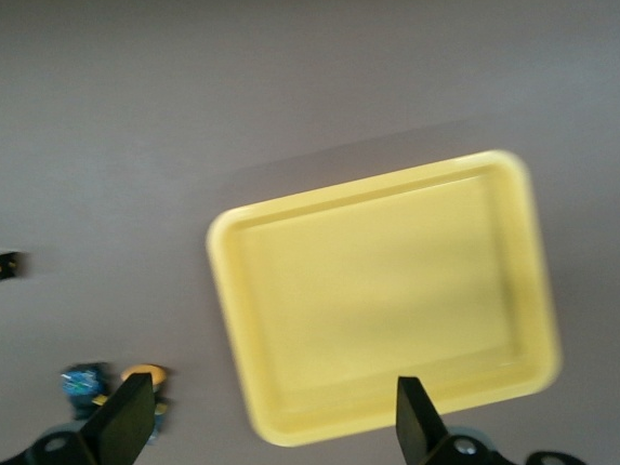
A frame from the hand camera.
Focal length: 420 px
depth reading for the surface at column 322, row 184 (inches): 17.8
range to the surface at column 114, row 60 (inches): 17.4
distance from the surface at column 335, row 322 to the surface at column 286, row 277 (inches): 3.0
the surface at column 335, row 322 camera depth (inches): 18.3
the surface at column 232, row 4 camera depth (inches): 17.3
